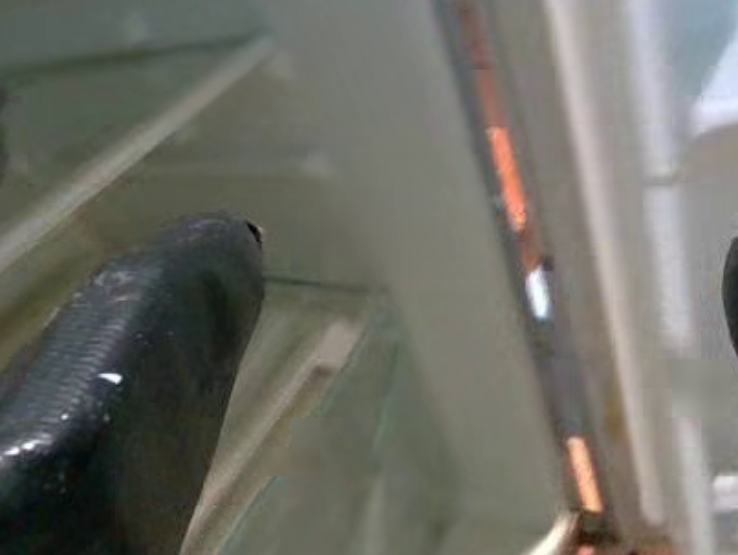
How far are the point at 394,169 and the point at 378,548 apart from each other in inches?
10.42

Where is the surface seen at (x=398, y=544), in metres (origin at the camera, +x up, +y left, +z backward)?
(-0.187, -0.022, -0.542)

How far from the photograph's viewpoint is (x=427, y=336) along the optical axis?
499 millimetres

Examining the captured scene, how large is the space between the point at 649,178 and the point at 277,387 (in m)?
0.241

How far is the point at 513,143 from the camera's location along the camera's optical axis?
0.372 m

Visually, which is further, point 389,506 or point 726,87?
point 389,506

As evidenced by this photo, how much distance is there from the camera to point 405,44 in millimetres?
357

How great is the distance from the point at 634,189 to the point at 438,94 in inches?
4.95

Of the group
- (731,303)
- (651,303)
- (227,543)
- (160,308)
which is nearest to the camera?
(160,308)

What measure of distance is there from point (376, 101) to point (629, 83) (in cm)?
16.7

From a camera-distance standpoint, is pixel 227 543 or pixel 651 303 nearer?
pixel 651 303

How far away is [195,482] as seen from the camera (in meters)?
0.085

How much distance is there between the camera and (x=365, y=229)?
45.5 centimetres

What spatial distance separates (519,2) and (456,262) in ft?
0.571

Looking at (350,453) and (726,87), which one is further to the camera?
(350,453)

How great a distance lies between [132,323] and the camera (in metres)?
0.070

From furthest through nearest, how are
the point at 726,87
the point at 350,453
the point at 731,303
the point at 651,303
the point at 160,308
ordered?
1. the point at 350,453
2. the point at 651,303
3. the point at 726,87
4. the point at 731,303
5. the point at 160,308

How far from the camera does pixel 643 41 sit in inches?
8.97

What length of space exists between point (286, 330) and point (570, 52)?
24.2cm

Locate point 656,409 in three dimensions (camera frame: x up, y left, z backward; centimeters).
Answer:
(-7.0, -15.1, -38.6)

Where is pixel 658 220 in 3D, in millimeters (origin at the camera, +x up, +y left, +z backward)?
(22, -111, -276)

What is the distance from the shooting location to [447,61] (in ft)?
1.167

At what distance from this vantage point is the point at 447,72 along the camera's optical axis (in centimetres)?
35.9
